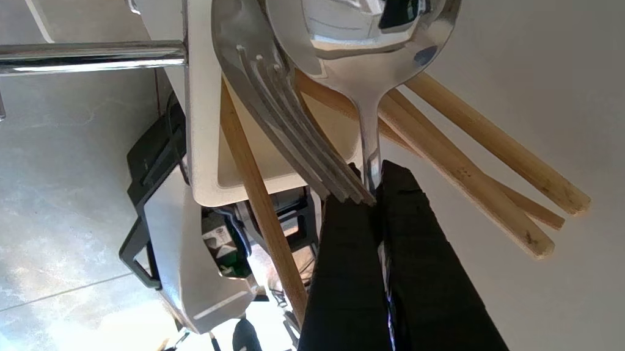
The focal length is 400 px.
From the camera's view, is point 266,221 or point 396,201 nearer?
point 396,201

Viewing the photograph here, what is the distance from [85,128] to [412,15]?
31.59 inches

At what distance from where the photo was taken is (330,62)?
0.345ft

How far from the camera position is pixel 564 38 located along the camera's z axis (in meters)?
0.125

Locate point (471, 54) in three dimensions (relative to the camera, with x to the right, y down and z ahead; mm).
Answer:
(64, -49, 158)

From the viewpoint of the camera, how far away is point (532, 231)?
0.110 m

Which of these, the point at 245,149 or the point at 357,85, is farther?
the point at 245,149

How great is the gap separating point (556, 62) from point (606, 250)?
0.216ft

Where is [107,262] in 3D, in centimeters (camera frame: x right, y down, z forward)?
(-52.1, 22.1, 101.7)

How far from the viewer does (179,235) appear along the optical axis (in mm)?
687

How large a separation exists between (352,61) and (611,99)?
0.082m

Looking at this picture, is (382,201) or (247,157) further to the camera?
(247,157)

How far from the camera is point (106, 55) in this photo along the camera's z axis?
0.350 ft

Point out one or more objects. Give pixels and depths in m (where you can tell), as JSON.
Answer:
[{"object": "chopsticks", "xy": [473, 167]}, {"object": "metal fork", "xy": [276, 112], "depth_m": 0.113}, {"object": "spoon", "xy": [368, 38], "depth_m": 0.102}]

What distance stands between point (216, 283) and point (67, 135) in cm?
39.9

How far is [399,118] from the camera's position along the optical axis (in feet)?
0.431

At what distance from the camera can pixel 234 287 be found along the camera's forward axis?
87.9 cm

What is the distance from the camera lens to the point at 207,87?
0.124 m
